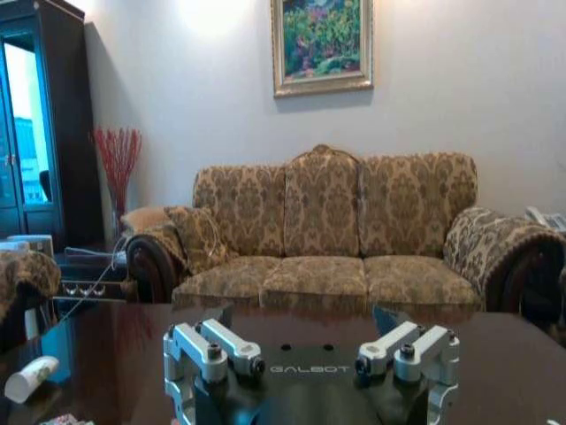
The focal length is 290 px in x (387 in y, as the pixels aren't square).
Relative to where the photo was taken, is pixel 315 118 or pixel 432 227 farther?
pixel 315 118

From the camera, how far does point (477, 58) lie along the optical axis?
205.8 cm

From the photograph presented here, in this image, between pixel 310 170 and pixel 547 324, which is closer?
pixel 547 324

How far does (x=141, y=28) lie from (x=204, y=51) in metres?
0.64

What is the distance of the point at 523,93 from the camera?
202.1cm

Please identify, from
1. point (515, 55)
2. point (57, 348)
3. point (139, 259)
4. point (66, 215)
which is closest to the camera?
point (57, 348)

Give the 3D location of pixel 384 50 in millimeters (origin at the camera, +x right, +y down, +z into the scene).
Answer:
(752, -954, 2186)

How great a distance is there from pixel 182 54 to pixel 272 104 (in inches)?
35.01

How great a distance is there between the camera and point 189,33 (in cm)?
249.3

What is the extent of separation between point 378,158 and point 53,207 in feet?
8.87

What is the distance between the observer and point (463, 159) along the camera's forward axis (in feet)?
6.11

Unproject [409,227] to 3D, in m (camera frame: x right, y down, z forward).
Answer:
(0.815, 0.046, 1.899)

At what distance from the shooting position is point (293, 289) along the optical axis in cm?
148.9

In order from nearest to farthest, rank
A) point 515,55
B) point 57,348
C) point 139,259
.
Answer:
point 57,348, point 139,259, point 515,55

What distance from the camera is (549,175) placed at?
203.8 centimetres

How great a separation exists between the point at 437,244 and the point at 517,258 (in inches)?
22.88

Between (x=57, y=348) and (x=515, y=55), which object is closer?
(x=57, y=348)

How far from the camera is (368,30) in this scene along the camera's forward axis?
216.0 cm

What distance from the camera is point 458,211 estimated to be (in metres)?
1.85

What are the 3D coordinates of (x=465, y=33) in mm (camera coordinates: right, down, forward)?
(1296, -996, 2055)

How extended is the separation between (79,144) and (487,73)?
3390 mm

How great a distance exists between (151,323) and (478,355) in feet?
3.46

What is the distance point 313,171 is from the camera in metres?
2.11
